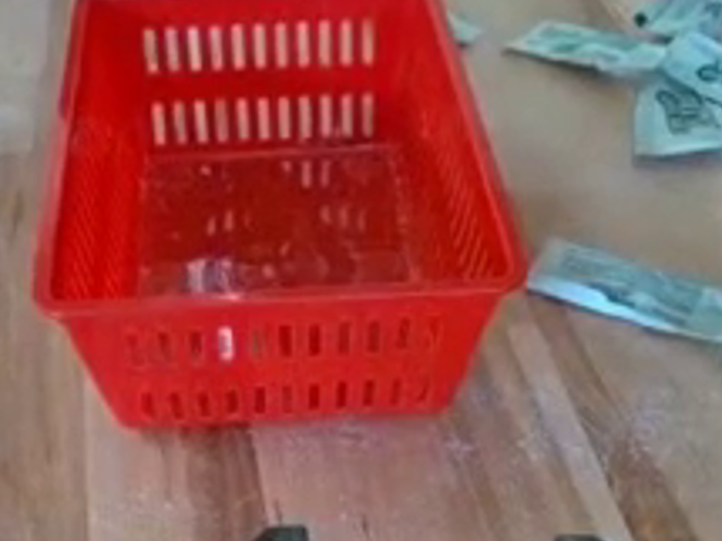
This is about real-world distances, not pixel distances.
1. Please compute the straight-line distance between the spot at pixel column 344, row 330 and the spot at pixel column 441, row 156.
3.2in.
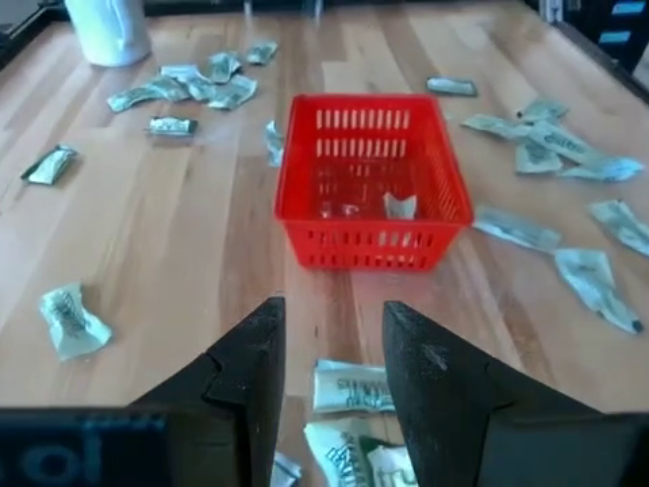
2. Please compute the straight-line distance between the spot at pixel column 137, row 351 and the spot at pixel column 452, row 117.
14.0in.
